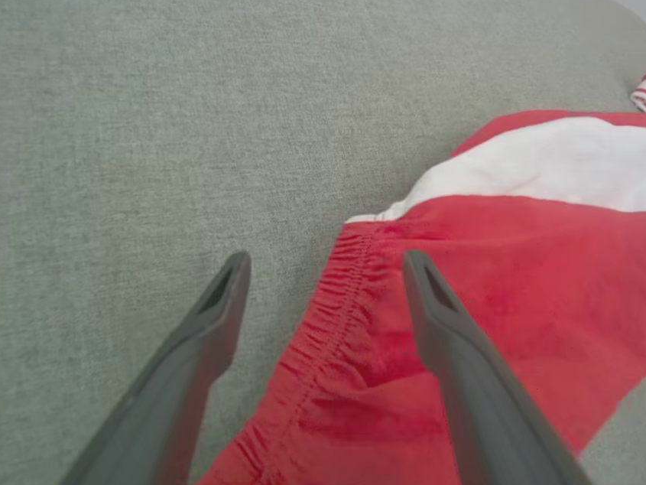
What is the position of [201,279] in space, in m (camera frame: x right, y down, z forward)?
(-0.045, 0.014, 0.136)

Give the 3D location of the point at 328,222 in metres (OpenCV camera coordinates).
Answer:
(0.002, -0.009, 0.162)

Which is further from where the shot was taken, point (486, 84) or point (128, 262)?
point (486, 84)

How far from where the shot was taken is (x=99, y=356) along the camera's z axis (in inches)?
4.62

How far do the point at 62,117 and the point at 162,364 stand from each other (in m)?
0.12

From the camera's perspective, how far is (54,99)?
139 mm

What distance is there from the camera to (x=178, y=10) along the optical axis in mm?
176

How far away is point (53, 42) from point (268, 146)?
0.314ft

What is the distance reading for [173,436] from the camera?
0.207 feet

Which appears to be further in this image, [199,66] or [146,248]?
[199,66]

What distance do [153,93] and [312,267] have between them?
0.10m

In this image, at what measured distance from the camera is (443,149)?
20.3 cm

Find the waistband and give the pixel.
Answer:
(338,290)

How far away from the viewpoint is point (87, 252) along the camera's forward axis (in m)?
0.12

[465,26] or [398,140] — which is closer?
[398,140]

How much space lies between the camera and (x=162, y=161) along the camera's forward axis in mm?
145

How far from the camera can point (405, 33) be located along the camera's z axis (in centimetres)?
23.3

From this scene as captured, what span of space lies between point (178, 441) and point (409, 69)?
220mm
